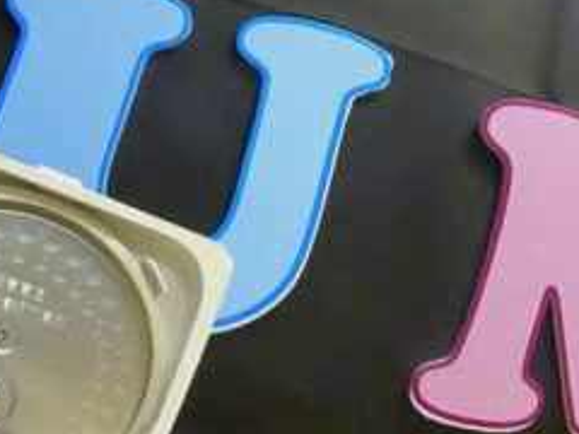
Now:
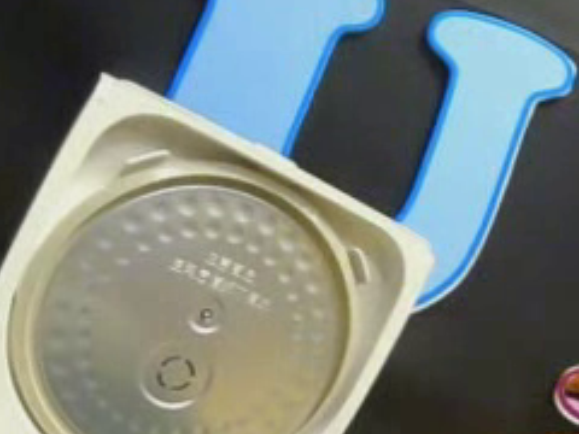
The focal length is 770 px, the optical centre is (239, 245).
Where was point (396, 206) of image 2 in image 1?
[217, 214]
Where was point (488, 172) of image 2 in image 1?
[309, 172]
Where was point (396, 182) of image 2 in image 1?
[217, 191]
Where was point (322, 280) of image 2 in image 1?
[116, 294]
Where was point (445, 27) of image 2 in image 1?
[255, 34]
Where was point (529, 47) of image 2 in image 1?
[343, 44]
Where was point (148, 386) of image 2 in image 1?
out of view
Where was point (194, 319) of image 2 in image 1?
out of view
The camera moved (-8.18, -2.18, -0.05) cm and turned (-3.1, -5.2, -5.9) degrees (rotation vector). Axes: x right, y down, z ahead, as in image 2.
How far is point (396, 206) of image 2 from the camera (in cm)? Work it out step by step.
Same point in image 1: (217, 214)
Lens distortion: too large to triangulate
Depth by eye ≈ 59.7 cm
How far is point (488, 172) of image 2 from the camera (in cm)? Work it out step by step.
Same point in image 1: (309, 172)
Lens distortion: too large to triangulate
Depth by eye ≈ 59.3 cm
